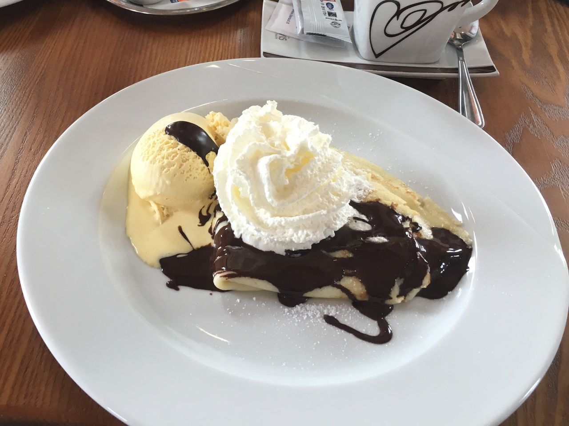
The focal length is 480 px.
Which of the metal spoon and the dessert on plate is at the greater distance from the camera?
The metal spoon
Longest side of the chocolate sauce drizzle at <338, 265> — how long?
17 centimeters
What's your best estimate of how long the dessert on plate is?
19 centimeters
